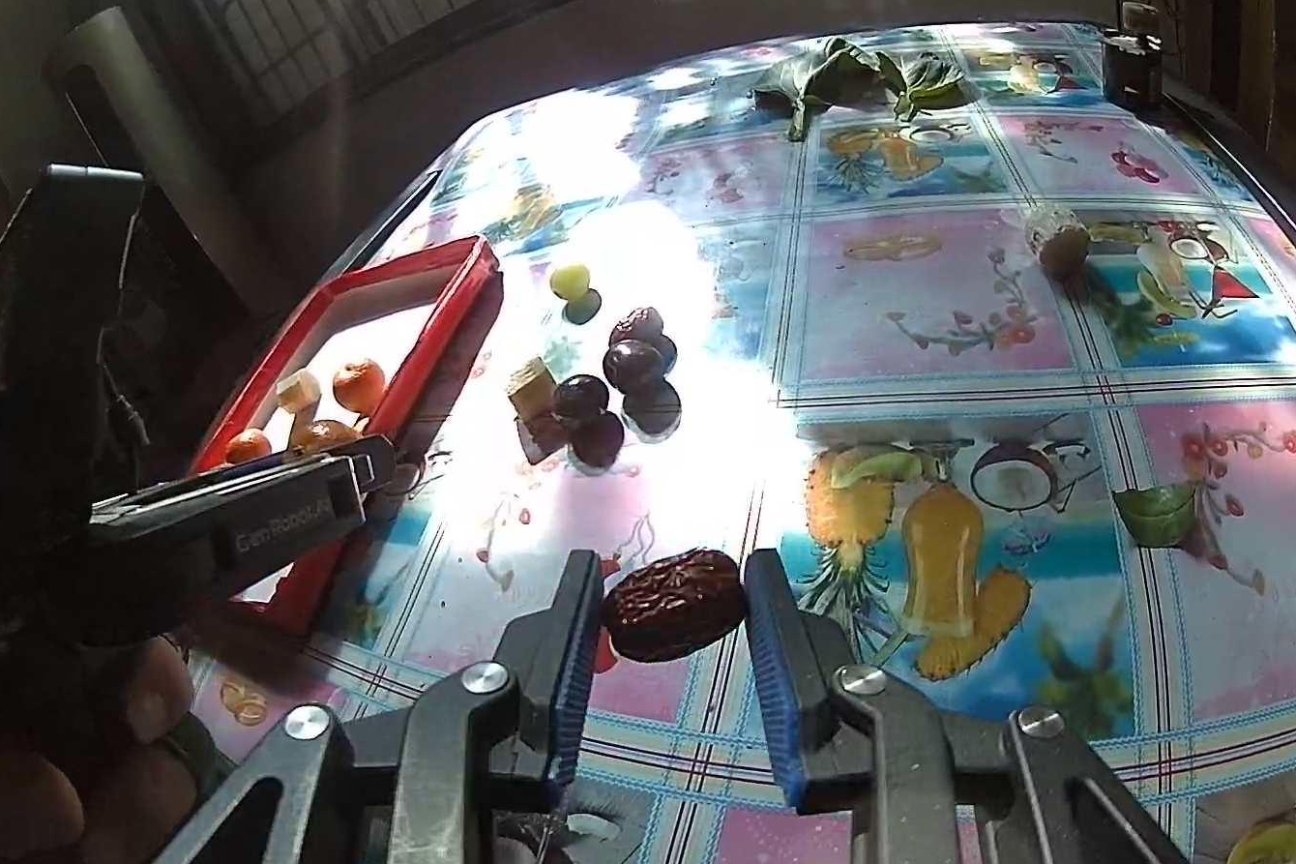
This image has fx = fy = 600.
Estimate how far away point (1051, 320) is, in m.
0.226
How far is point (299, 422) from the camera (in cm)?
37.6
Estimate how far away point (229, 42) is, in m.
1.388
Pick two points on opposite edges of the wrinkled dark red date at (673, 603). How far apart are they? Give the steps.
True span: about 2.1 cm
Opposite edges: (656, 560), (693, 654)
Span in pixels = sqrt((693 - 656)^2 + (654 - 560)^2) = 101 px
